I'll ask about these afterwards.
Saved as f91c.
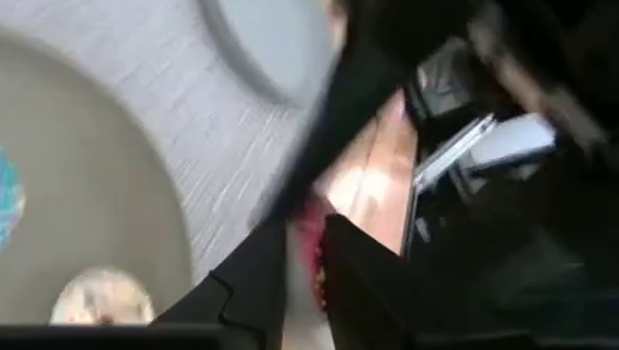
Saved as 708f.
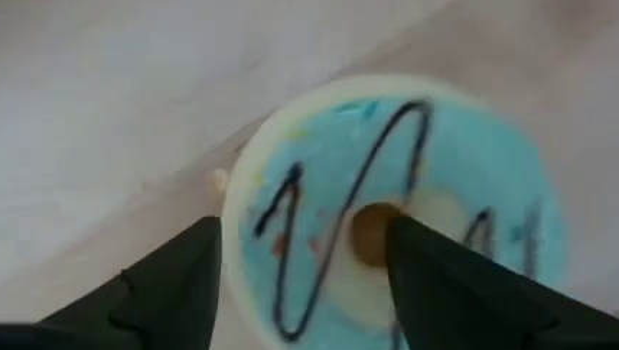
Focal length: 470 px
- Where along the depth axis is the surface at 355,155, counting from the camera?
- Its depth is about 10.9cm.
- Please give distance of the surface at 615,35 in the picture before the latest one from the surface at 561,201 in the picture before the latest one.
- Just about 4.1cm.
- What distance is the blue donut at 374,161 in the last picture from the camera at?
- It's roughly 10.9cm from the lens.
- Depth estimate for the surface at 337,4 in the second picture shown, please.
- 13.4cm from the camera.
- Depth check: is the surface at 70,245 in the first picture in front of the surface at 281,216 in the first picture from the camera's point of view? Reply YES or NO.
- NO
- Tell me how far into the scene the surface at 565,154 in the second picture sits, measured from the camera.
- Somewhere near 13.6cm.
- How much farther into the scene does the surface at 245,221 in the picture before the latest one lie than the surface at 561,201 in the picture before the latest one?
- by 21.1cm
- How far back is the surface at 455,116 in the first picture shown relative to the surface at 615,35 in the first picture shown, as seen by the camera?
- It's 62.6cm deeper.
